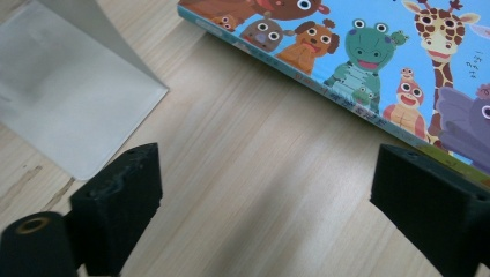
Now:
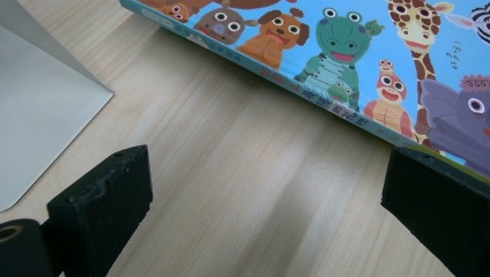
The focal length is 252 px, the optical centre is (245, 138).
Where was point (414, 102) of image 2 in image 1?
[430, 107]
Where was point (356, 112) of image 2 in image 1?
[376, 114]
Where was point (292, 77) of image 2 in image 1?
[322, 82]
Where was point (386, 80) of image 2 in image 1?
[406, 86]
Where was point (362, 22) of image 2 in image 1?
[388, 32]
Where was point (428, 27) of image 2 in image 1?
[451, 37]
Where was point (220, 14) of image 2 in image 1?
[262, 24]
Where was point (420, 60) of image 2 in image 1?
[439, 69]
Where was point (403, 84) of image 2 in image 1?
[422, 91]
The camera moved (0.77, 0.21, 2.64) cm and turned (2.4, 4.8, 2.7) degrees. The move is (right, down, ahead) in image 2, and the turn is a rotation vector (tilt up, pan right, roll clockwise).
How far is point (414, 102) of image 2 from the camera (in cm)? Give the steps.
In image 1: (430, 107)
Lens distortion: small
Without the rotation = (430, 107) rotated by (-2.4, -4.8, -2.7) degrees = (397, 111)
Shift in x = 397 - 414 = -17 px
Pixels from centre = 397 - 245 = 152 px
Depth = (focal length × move right - pixels from centre × move ahead) / shift = (252 × 0.77 - 152 × 2.64) / (-17) = (194.04 - 401.28) / (-17) = -207.24 / (-17) = 12.2 cm
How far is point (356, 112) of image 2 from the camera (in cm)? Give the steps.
In image 1: (376, 114)
Lens distortion: small
Without the rotation = (376, 114) rotated by (-2.4, -4.8, -2.7) degrees = (349, 120)
Shift in y = 120 - 112 = 8 px, too small to triangulate
Estimated depth ≈ 12.2 cm
